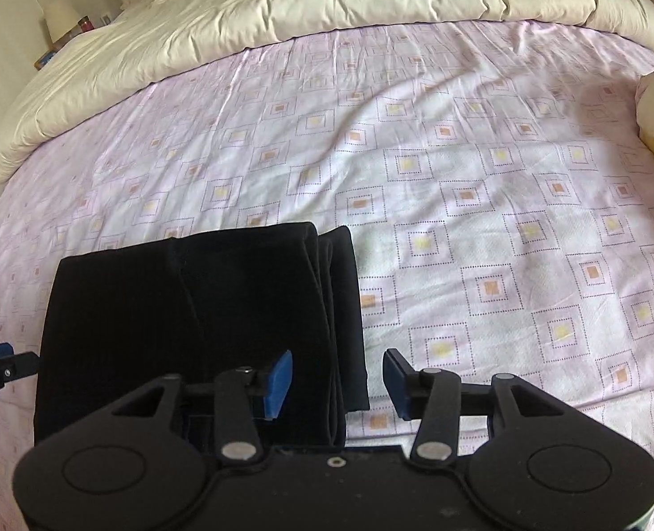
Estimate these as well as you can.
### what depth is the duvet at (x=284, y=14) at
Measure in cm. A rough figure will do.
roughly 41 centimetres

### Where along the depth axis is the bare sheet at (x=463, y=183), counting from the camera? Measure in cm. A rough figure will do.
roughly 26 centimetres

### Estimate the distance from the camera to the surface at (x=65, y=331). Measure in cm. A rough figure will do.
roughly 26 centimetres

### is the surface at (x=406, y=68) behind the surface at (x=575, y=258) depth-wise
yes

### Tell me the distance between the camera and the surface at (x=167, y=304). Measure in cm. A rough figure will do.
roughly 25 centimetres

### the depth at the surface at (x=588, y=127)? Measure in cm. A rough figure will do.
roughly 26 centimetres

